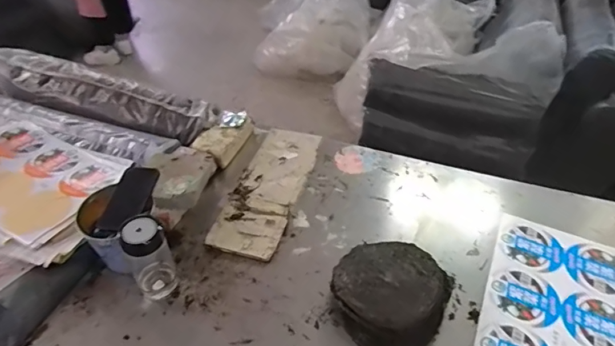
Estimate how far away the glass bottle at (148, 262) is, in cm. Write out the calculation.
Edges: (133, 217), (167, 296)
Physical size ≈ 16.8 cm
Size in the image = sqrt((167 - 133)^2 + (296 - 217)^2) = 86 px
Focal length ≈ 440 px
Depth = focal length * physical size / size in the image = 440 * 16.8 / 86 = 86.0 cm
